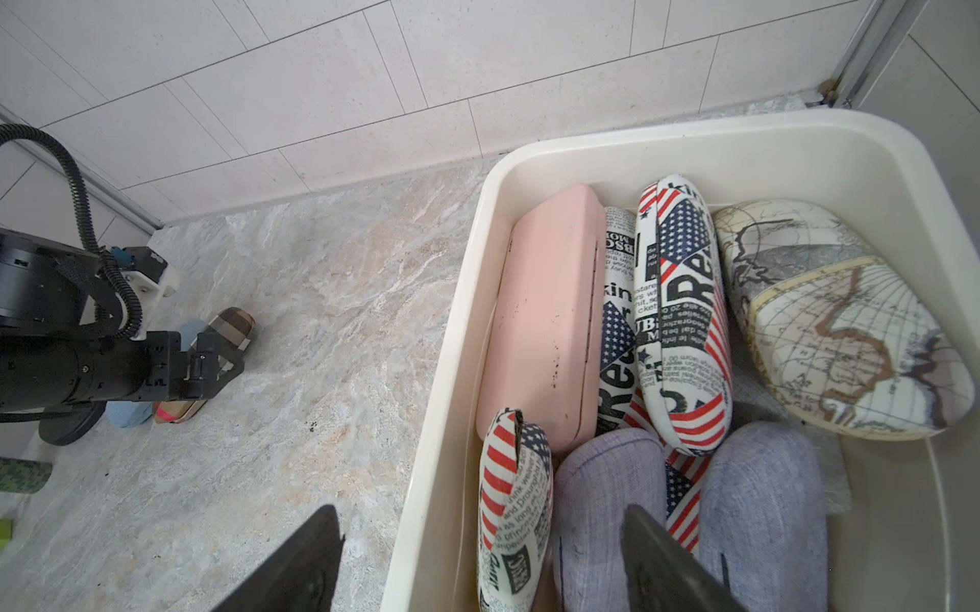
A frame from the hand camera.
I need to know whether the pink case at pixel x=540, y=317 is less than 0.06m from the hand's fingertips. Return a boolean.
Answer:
False
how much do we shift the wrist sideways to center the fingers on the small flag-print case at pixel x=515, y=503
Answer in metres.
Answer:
Right: 0.013m
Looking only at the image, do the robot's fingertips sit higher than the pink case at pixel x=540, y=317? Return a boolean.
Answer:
False
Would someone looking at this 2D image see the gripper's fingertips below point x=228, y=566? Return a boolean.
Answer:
False
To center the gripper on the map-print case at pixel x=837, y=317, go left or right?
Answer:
Right
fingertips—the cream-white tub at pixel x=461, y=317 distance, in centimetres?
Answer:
12.3cm
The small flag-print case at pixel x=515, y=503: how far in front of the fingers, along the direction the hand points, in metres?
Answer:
0.018m
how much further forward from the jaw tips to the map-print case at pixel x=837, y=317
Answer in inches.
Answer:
2.9in
